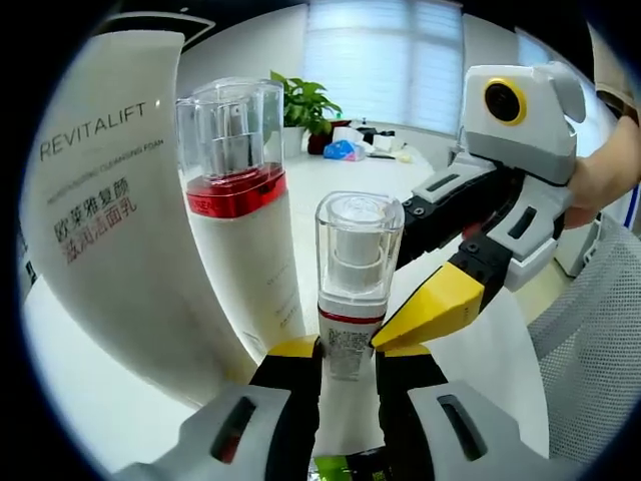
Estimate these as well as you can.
**Question:** please estimate depth for the spot at pixel column 222, row 300
Reply in plain English.
**Answer:** Measured from the camera, the spot at pixel column 222, row 300 is 9.2 cm away.

**Question:** What's the 3D distance the spot at pixel column 453, row 111 to the spot at pixel column 349, row 208? Reply in plain English.
**Answer:** The Euclidean distance from the spot at pixel column 453, row 111 to the spot at pixel column 349, row 208 measures 223.8 cm.

**Question:** Which object lies further away from the lens, the spot at pixel column 301, row 204 or the spot at pixel column 453, row 111? Reply in plain English.
**Answer:** When the spot at pixel column 301, row 204 and the spot at pixel column 453, row 111 are compared by camera distance, the farther is the spot at pixel column 453, row 111.

